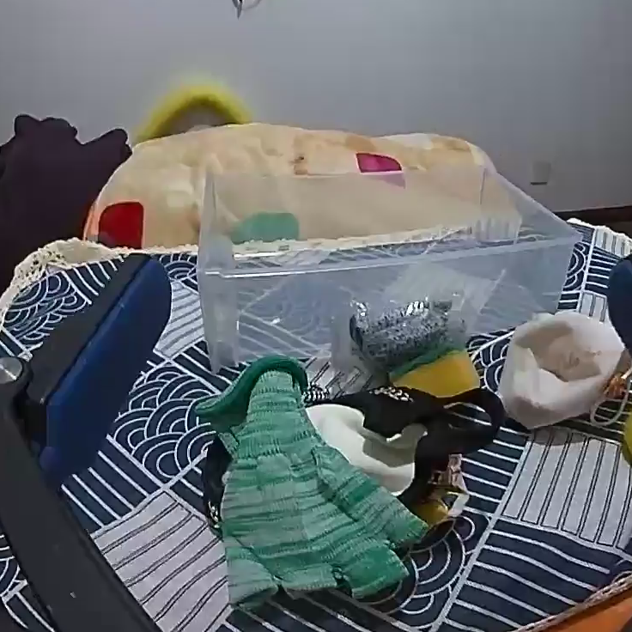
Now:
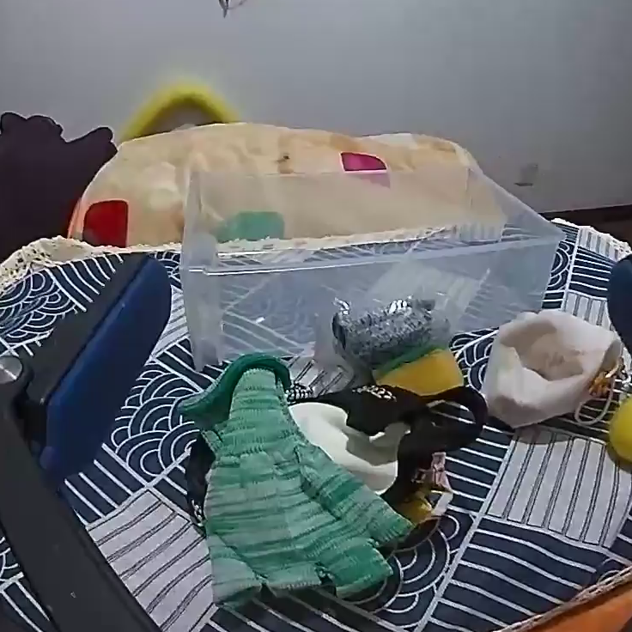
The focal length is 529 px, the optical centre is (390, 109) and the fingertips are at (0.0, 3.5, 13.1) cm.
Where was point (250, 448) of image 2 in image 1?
[267, 450]
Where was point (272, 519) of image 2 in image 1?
[289, 520]
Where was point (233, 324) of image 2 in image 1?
[250, 325]
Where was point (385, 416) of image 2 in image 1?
[402, 417]
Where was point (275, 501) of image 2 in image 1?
[291, 502]
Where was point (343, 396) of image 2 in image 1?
[360, 397]
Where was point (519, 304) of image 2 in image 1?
[536, 305]
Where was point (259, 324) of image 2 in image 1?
[275, 325]
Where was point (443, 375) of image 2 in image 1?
[460, 377]
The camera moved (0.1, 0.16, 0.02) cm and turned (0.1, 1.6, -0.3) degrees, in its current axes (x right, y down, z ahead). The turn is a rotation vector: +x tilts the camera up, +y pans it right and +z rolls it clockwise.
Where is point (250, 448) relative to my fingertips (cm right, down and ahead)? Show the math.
In image 1: (267, 450)
Lens distortion: too large to triangulate
Depth by eye ≈ 17.4 cm
Right of the camera ≈ -5.6 cm
Down from the camera ≈ 13.5 cm
From the fingertips = (right, down, depth) - fingertips = (-5.6, 13.5, 17.4) - (0.0, 3.5, 13.1) = (-5.6, 10.0, 4.3) cm
Between the fingers? no
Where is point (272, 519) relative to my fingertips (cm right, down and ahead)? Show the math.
In image 1: (289, 520)
Lens distortion: too large to triangulate
Depth by eye ≈ 15.0 cm
Right of the camera ≈ -4.4 cm
Down from the camera ≈ 15.3 cm
From the fingertips = (right, down, depth) - fingertips = (-4.4, 15.3, 15.0) - (0.0, 3.5, 13.1) = (-4.4, 11.8, 1.9) cm
Between the fingers? no
